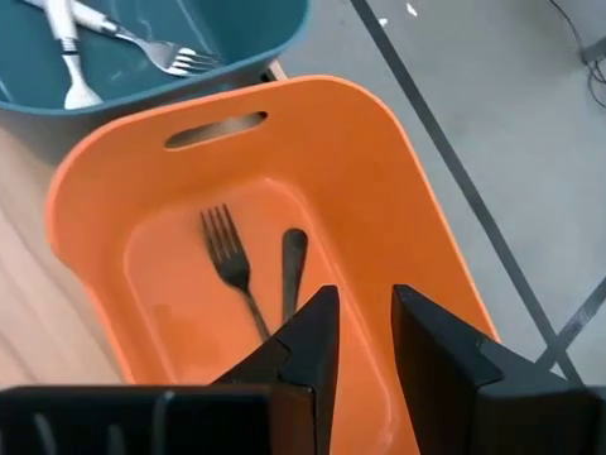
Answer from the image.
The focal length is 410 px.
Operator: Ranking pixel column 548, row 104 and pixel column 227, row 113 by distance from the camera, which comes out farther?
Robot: Pixel column 548, row 104.
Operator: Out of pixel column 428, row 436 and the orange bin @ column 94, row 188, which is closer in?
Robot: Pixel column 428, row 436.
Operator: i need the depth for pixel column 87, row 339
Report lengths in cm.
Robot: 26.6 cm.
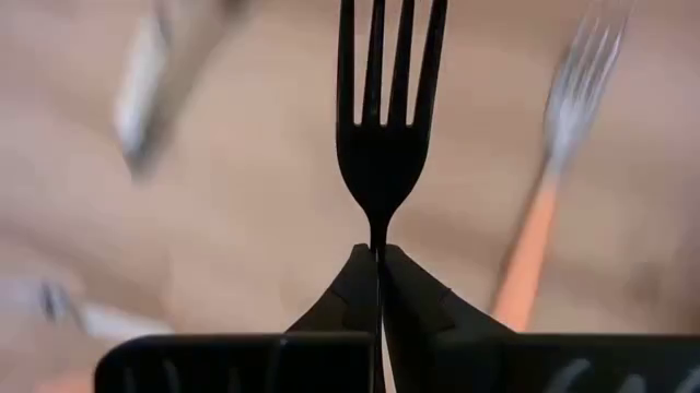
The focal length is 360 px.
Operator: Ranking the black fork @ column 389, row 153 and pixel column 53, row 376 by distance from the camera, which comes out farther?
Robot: Pixel column 53, row 376.
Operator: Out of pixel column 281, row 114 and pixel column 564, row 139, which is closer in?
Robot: Pixel column 564, row 139.
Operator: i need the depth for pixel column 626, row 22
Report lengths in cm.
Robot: 19.6 cm.
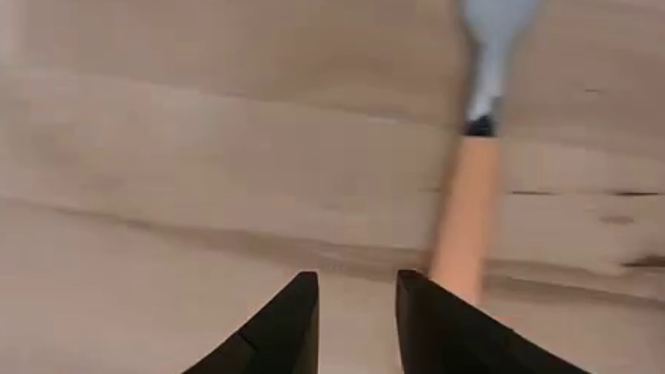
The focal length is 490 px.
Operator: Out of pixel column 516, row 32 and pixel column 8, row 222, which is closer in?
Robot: Pixel column 516, row 32.
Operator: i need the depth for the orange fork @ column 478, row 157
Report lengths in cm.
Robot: 15.3 cm.
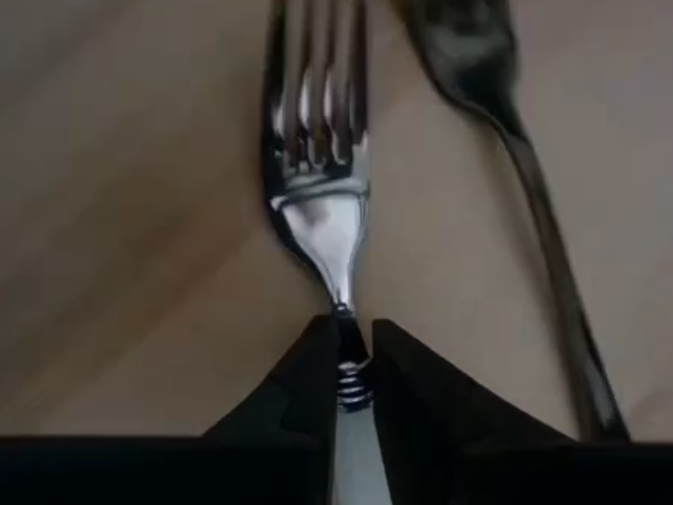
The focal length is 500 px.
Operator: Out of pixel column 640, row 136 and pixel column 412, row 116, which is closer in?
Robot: Pixel column 412, row 116.
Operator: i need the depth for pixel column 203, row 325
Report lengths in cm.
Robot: 9.0 cm.
